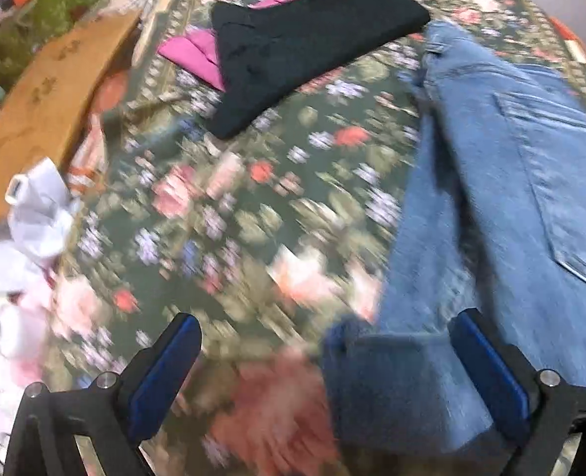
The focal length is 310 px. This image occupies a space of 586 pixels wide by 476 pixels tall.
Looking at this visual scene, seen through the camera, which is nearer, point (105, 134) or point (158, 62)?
point (105, 134)

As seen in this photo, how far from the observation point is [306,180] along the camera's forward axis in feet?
0.58

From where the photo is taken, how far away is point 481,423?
7.7cm

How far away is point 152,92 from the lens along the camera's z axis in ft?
1.04

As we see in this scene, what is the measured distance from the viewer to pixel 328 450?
0.314 feet

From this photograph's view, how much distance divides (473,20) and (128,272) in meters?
0.61

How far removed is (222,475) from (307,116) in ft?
0.74

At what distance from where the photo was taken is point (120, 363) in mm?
187

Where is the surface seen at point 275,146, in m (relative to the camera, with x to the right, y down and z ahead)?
(-0.013, -0.064, 0.206)

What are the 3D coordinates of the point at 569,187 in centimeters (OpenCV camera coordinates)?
(13.4, -2.4, 10.1)

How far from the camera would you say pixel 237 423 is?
0.11 meters

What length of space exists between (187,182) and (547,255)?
27.4cm

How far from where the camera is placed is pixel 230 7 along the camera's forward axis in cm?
32.9

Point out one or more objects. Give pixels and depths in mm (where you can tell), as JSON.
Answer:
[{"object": "pink garment", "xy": [191, 54], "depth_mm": 335}, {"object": "jeans", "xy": [547, 217], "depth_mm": 100}, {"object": "wooden board", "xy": [48, 108]}]

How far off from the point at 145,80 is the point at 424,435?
0.43m

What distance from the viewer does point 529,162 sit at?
4.44 inches

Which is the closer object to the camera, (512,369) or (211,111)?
(512,369)

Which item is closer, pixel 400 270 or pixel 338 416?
pixel 338 416
